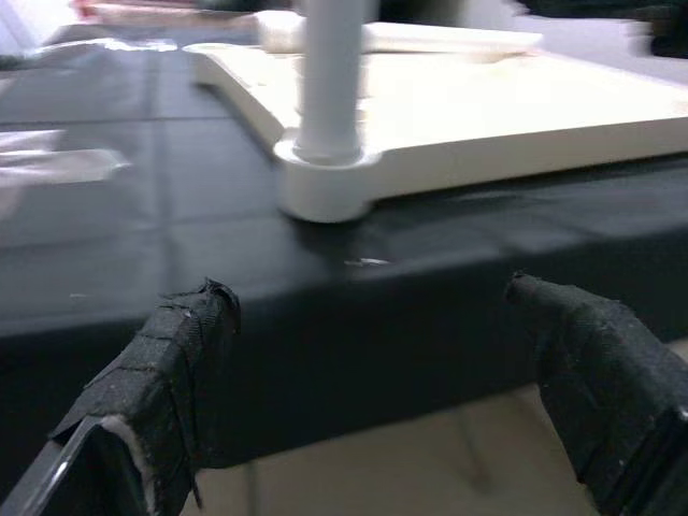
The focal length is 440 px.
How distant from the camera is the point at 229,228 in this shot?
0.250m

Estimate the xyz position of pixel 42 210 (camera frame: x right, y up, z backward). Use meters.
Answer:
(-0.169, 0.026, -0.245)

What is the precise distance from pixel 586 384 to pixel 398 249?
15.8 centimetres

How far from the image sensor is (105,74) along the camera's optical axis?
0.526 metres

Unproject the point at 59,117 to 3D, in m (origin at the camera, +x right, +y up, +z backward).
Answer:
(-0.246, 0.120, -0.377)

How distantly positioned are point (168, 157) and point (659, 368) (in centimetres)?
33.4

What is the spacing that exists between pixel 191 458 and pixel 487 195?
0.806 feet

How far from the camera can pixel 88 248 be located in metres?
0.218

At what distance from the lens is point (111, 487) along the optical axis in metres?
0.061

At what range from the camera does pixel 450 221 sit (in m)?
0.252

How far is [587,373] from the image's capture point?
0.246 feet

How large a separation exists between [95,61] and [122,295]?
53.2 centimetres

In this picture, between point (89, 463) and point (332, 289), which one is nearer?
point (89, 463)

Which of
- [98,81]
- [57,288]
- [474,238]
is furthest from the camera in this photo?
[98,81]

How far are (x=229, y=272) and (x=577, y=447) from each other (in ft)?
0.559

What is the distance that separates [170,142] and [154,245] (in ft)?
0.524

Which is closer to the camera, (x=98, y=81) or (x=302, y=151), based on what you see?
(x=302, y=151)

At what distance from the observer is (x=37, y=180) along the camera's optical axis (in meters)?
0.275

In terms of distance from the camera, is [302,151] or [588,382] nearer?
[588,382]

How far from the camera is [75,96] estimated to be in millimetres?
437

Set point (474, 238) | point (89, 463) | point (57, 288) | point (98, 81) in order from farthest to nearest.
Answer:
point (98, 81), point (474, 238), point (57, 288), point (89, 463)

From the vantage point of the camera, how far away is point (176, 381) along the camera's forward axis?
7.0 centimetres

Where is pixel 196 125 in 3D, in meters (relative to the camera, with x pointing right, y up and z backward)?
(-0.135, 0.118, -0.394)
